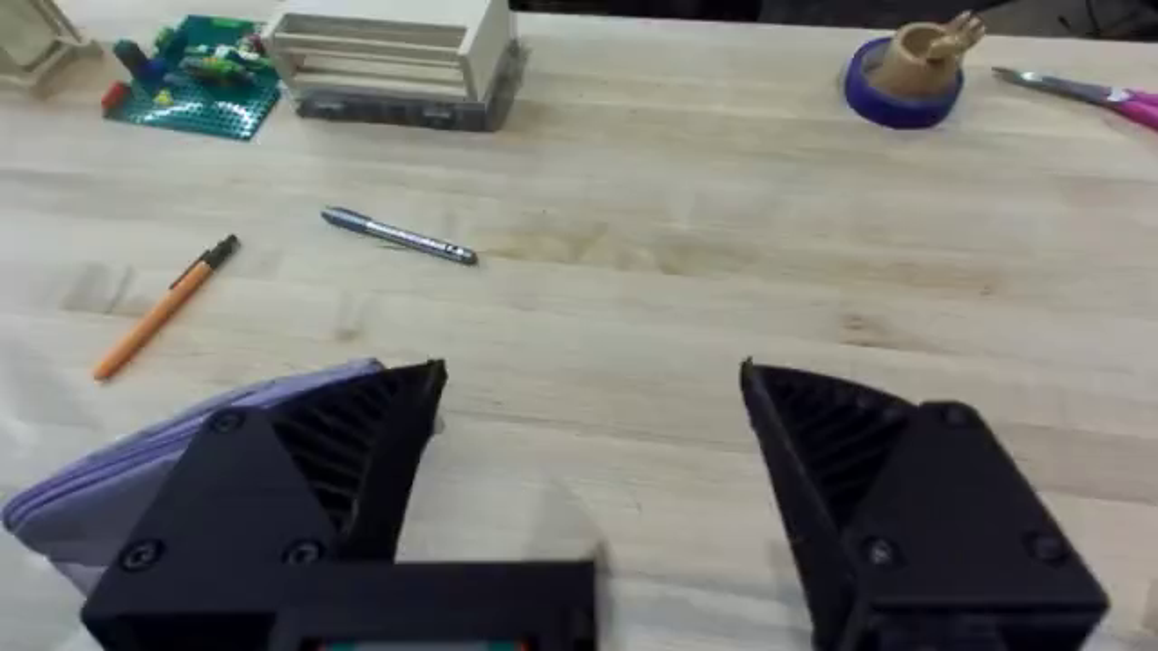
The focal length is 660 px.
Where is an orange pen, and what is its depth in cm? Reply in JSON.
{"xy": [214, 255], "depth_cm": 54.1}
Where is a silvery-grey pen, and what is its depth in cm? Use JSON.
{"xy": [344, 217], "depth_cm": 55.2}
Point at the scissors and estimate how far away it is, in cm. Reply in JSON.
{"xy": [1131, 102], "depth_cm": 56.2}
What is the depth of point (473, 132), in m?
0.608
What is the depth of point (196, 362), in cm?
49.8
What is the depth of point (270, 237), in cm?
55.7
